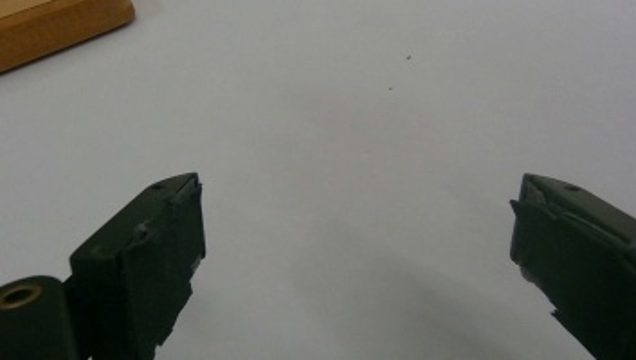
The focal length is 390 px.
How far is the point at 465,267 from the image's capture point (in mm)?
133

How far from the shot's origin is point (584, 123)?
16.4 cm

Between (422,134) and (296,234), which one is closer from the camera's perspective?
(296,234)

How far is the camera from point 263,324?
0.412 ft

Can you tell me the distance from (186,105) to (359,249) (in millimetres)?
102

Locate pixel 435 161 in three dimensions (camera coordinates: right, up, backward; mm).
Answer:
(47, 8, -156)

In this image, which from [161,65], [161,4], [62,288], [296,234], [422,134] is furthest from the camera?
[161,4]

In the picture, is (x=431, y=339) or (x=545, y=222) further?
(x=431, y=339)

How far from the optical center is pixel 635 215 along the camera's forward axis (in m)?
0.14

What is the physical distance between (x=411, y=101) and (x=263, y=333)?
11.3cm

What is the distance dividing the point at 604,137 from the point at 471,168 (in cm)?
6.0

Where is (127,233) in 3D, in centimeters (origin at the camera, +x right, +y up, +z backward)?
(-3.3, -0.9, -6.9)

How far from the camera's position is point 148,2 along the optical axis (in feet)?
0.72

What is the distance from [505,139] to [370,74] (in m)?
0.07

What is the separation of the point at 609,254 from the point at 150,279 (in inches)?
3.08

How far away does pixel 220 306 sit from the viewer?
0.13 m

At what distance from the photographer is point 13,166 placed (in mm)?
163

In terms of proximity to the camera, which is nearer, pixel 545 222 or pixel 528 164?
pixel 545 222

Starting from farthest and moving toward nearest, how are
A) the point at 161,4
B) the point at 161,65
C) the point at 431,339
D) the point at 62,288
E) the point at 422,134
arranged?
the point at 161,4
the point at 161,65
the point at 422,134
the point at 431,339
the point at 62,288

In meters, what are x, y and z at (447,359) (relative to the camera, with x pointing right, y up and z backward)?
(0.039, -0.054, -0.118)

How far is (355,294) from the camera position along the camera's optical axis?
129 millimetres

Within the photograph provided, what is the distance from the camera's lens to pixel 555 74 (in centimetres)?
17.9
